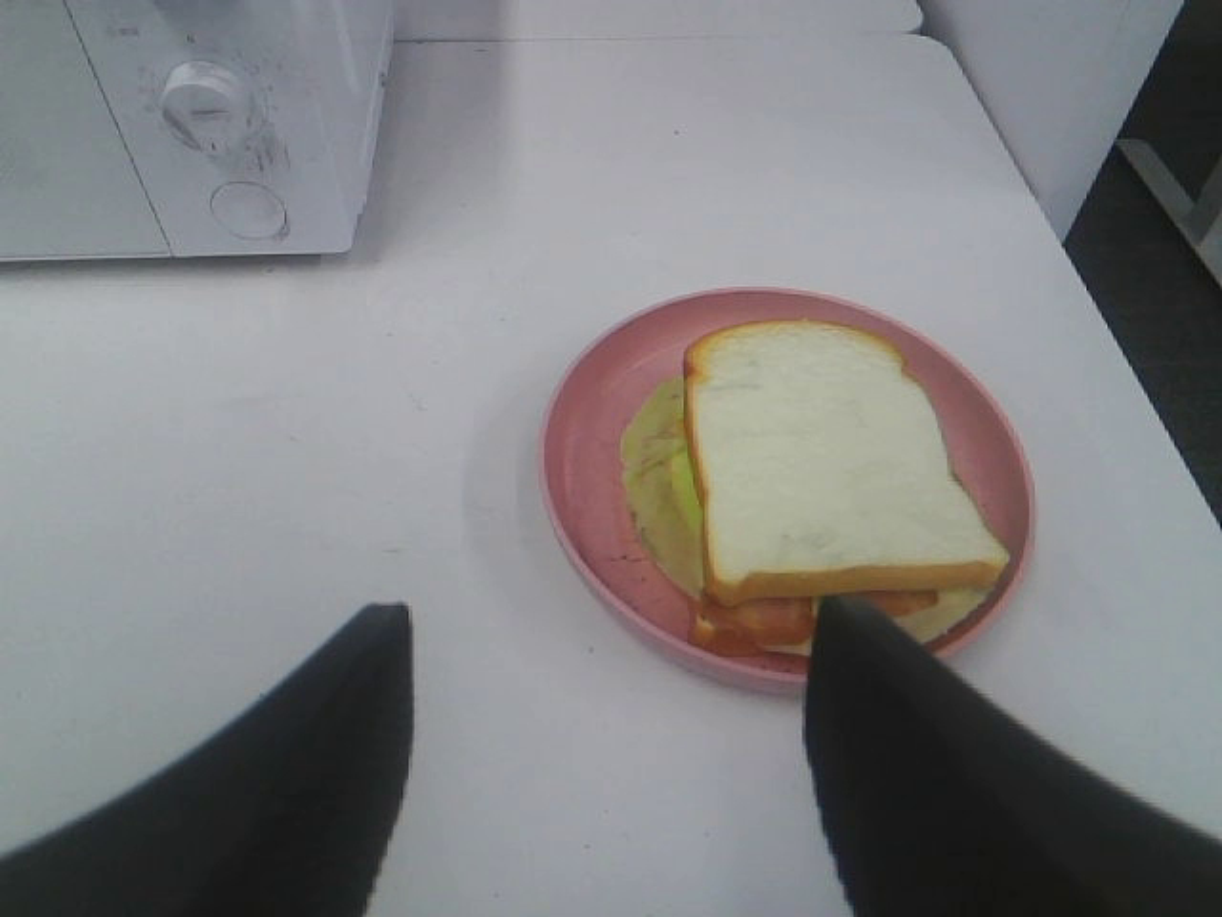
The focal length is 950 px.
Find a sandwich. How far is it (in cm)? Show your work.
Location: (821, 480)
Edges: (660, 569), (937, 427)
Span in pixels = sqrt((937 - 660)^2 + (569 - 427)^2) = 311 px
Actual span: about 12.7 cm
Depth = focal length * actual span / span in pixels = 950 * 12.7 / 311 = 38.8 cm
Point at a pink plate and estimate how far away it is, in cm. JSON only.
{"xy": [594, 409], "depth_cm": 44.5}
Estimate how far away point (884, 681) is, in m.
0.096
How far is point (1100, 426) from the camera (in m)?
0.465
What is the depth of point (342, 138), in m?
0.485
